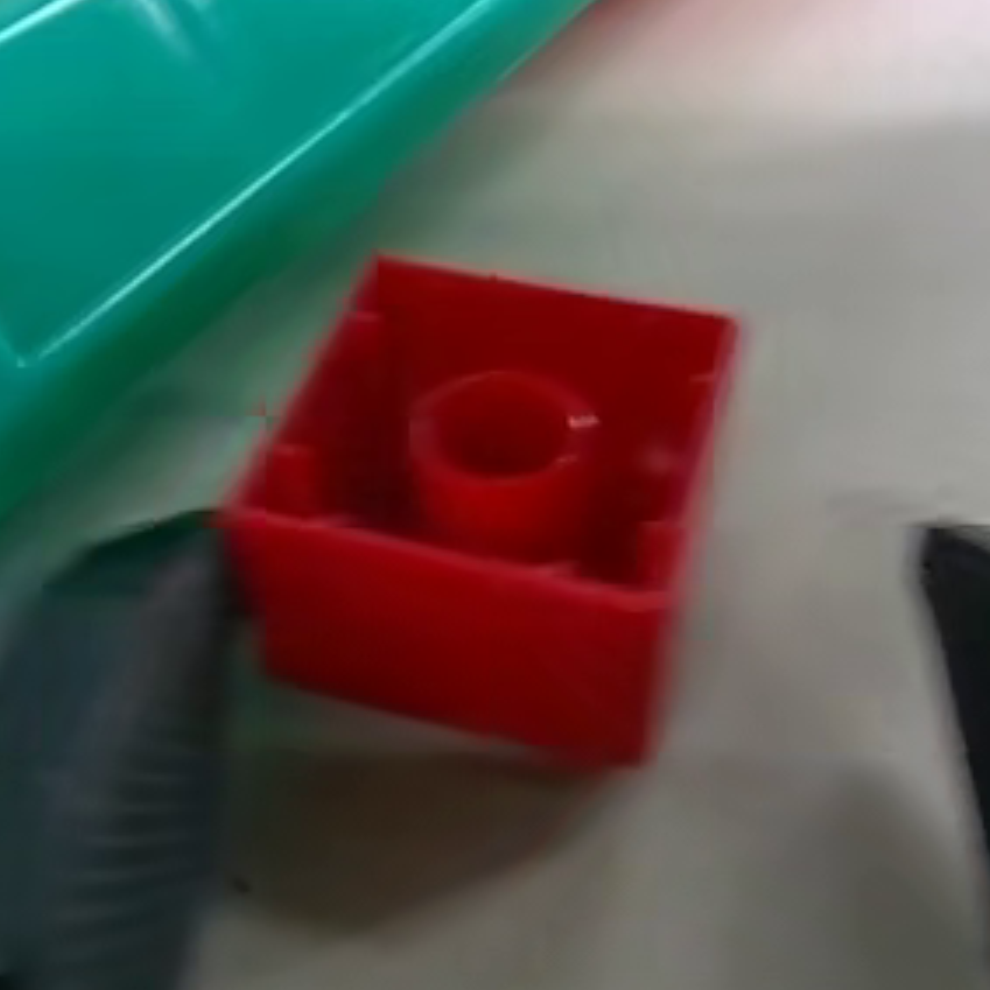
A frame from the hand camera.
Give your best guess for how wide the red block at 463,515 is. Just about 3.2 cm.
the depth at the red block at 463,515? About 10.2 cm.
